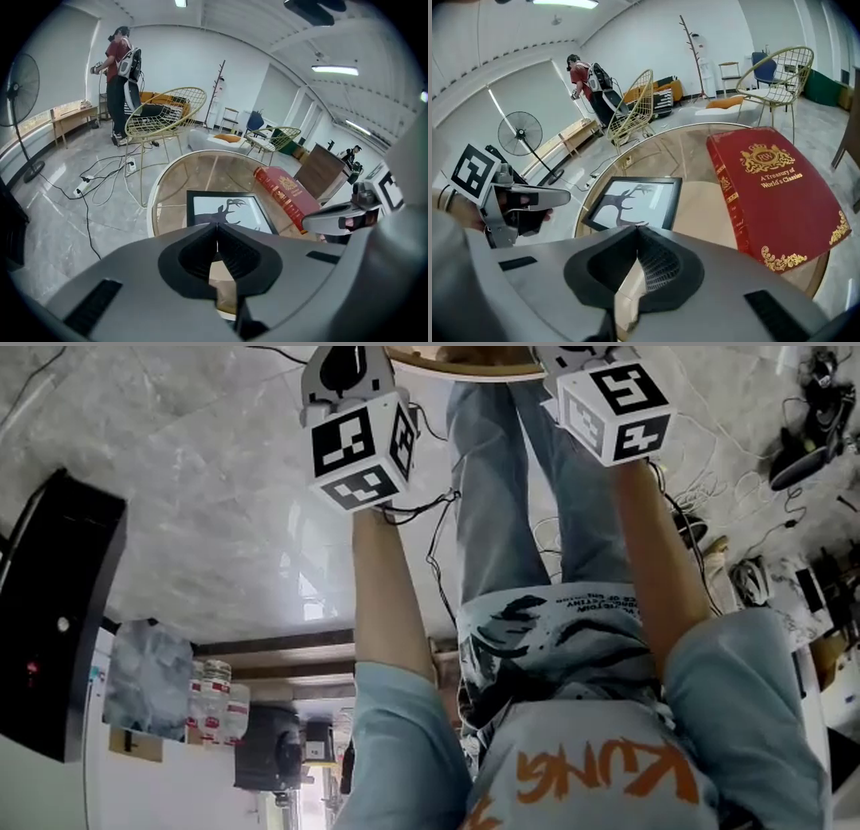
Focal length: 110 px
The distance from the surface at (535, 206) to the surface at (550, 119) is 3.19 meters.
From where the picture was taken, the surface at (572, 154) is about 2.45 meters away.
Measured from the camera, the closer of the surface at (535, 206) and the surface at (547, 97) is the surface at (535, 206).
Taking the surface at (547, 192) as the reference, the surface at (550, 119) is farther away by 1.96 meters.
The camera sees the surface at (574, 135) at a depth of 1.99 meters.
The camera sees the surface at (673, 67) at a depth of 2.09 meters.
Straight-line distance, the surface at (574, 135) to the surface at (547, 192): 2.36 meters.
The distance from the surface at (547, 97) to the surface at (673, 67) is 3.13 meters.
